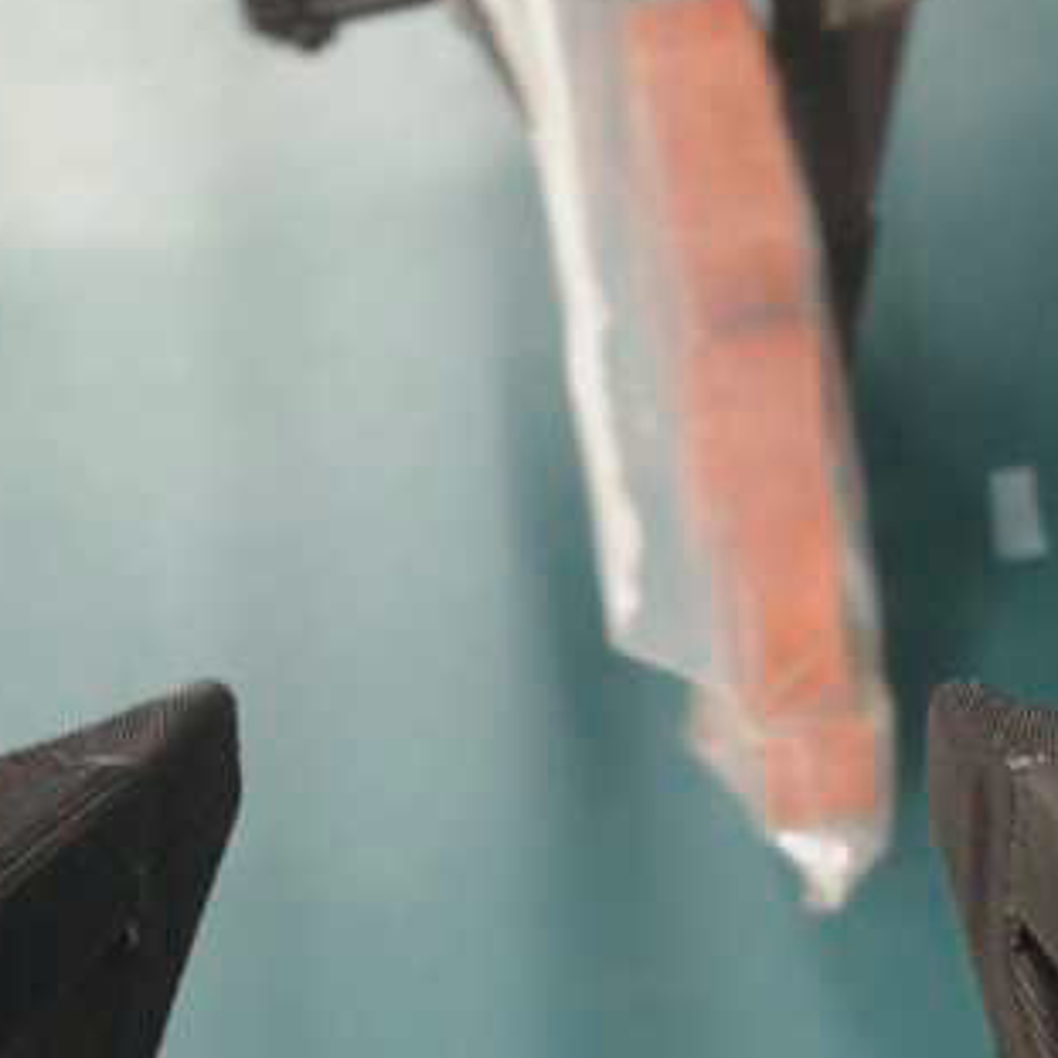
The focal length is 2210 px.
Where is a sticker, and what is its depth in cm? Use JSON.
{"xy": [1018, 515], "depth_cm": 42.6}
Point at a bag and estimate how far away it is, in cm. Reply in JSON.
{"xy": [709, 328], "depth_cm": 33.4}
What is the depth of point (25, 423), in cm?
46.0
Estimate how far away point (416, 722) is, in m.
0.428
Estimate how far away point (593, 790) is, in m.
0.419
